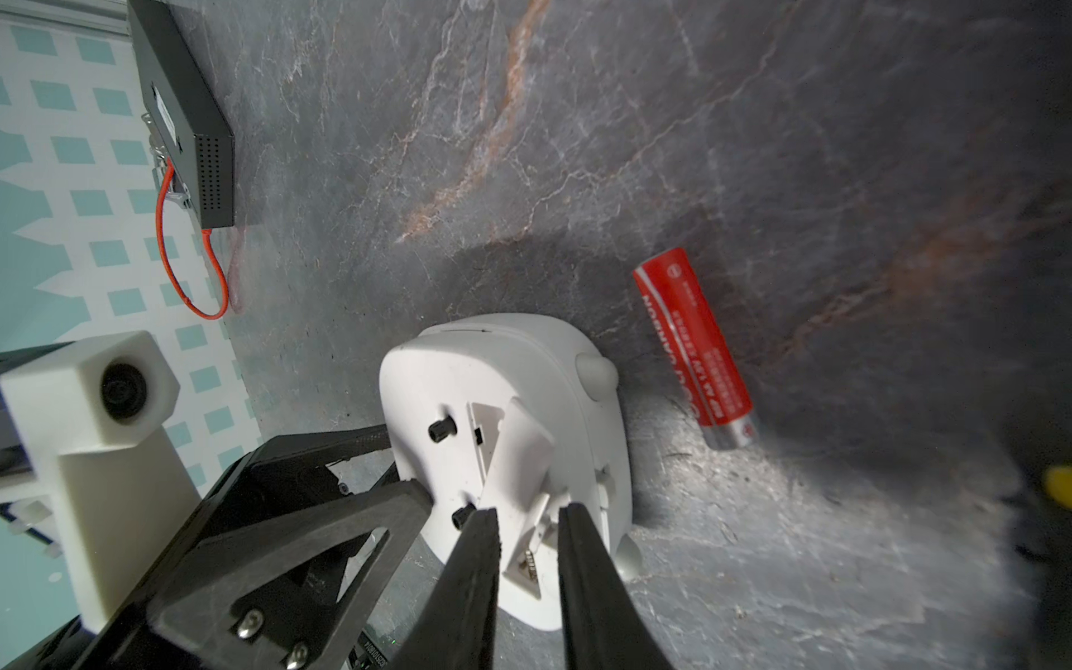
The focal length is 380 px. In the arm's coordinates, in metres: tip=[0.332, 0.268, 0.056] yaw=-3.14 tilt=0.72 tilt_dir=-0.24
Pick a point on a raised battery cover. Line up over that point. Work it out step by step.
Raised battery cover: at (516, 457)
Going straight down, the gripper lands at: (559, 510)
Error right in the picture: about -0.012 m
Error up in the picture: about 0.013 m
Picture right, in the arm's axes = (cos(yaw), sin(yaw)) = (cos(-3.14), sin(-3.14)) = (-1.000, -0.002)
Picture up, in the arm's axes = (-sin(yaw), cos(yaw)) = (0.002, -1.000)
Move = error right * picture right + error up * picture up = -0.012 * (-1.000, -0.002) + 0.013 * (0.002, -1.000) = (0.012, -0.013) m
Target = tip + move = (0.332, 0.268) + (0.012, -0.013) = (0.344, 0.255) m
Distance to move = sqrt(0.012^2 + (-0.013)^2) = 0.018 m
Already lined up (within 0.02 m)? 0.018 < 0.02, so yes
